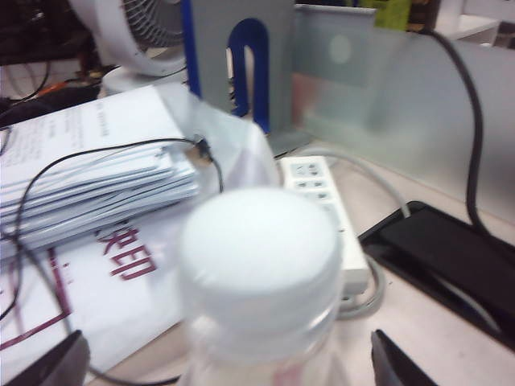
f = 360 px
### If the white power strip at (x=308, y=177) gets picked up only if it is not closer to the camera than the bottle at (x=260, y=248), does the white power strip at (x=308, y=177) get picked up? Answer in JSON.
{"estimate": "yes"}

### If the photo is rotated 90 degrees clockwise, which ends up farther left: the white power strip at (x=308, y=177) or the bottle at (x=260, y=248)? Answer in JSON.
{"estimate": "the bottle"}

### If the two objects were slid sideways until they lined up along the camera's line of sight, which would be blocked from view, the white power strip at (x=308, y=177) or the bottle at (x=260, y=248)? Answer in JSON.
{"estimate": "the white power strip"}

